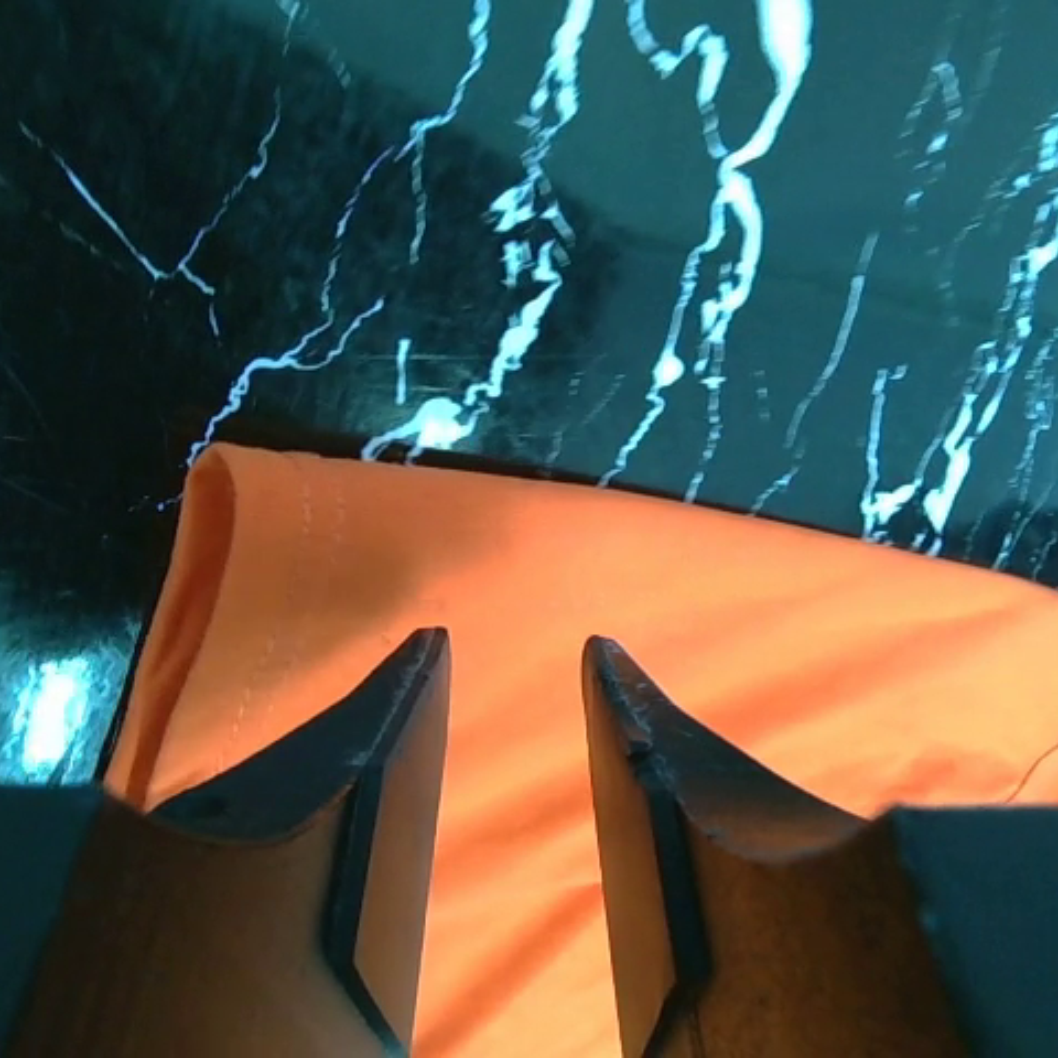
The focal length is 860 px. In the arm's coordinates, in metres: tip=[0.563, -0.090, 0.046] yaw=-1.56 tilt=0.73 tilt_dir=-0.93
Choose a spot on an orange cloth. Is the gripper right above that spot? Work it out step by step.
Orange cloth: at (882, 673)
Spot straight below the gripper: (444, 592)
Error right in the picture: about 0.162 m
Error up in the picture: about -0.083 m
Picture right, in the arm's axes = (cos(yaw), sin(yaw)) = (cos(-1.56), sin(-1.56)) = (0.011, -1.000)
Picture up, in the arm's axes = (-sin(yaw), cos(yaw)) = (1.000, 0.011)
Move = error right * picture right + error up * picture up = 0.162 * (0.011, -1.000) + (-0.083) * (1.000, 0.011) = (-0.081, -0.163) m
Goal = tip + move = (0.563, -0.090) + (-0.081, -0.163) = (0.482, -0.253) m
Distance to move = sqrt((-0.081)^2 + (-0.163)^2) = 0.182 m
Lined up (within 0.02 m)? 0.182 >= 0.02, so no
